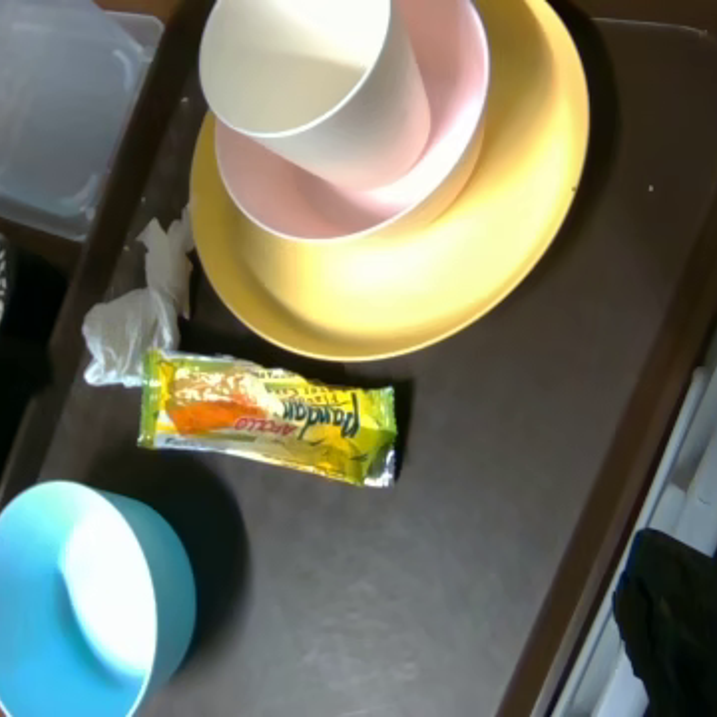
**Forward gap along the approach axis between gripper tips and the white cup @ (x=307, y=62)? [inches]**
Approximately 7.2 inches

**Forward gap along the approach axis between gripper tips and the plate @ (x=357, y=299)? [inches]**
Approximately 8.2 inches

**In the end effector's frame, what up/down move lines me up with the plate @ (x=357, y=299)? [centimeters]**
2.8 centimeters down

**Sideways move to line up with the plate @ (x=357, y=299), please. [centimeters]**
2.9 centimeters right

